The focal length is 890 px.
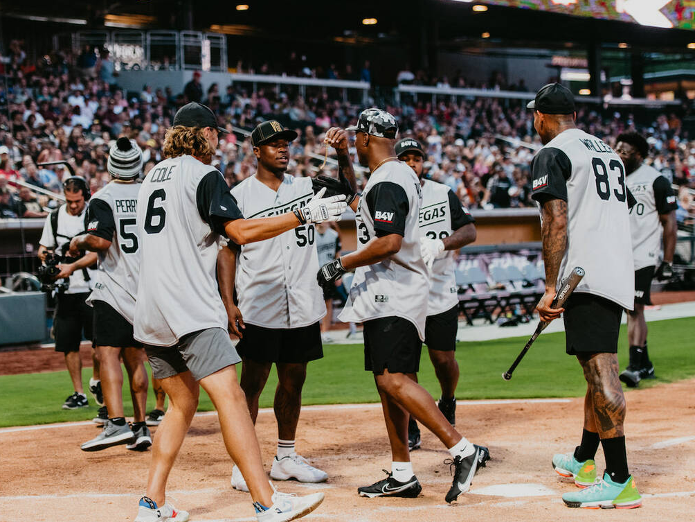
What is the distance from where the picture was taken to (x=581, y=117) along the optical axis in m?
38.9

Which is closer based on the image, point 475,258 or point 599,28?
point 475,258

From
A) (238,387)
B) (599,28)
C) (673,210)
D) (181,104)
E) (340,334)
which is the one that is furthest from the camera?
(599,28)

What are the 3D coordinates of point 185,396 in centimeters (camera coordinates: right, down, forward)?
(-93, 78, 510)

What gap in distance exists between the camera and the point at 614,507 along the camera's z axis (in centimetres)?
505

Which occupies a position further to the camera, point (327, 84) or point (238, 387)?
point (327, 84)

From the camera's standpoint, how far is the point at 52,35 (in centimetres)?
3166

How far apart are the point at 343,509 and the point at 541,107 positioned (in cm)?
268

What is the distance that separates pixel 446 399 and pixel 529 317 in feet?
36.4

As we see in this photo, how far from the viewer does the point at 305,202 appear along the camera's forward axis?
6.24m

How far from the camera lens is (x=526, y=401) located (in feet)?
29.9

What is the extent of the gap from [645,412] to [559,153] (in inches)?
153

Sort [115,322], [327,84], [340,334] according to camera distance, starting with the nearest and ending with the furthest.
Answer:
[115,322], [340,334], [327,84]

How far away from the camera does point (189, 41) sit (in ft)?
96.8

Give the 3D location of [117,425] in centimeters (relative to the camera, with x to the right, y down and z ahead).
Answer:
(-183, 130, 706)

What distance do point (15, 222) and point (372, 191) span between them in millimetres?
13296

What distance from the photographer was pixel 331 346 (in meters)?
14.6

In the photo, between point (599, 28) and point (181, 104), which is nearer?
point (181, 104)

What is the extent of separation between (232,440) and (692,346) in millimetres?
9829

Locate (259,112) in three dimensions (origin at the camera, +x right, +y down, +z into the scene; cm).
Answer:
(-280, -469, 2819)

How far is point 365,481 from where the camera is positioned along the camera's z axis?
19.4 feet

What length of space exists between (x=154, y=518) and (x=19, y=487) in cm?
155

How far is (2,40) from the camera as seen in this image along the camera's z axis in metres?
29.3
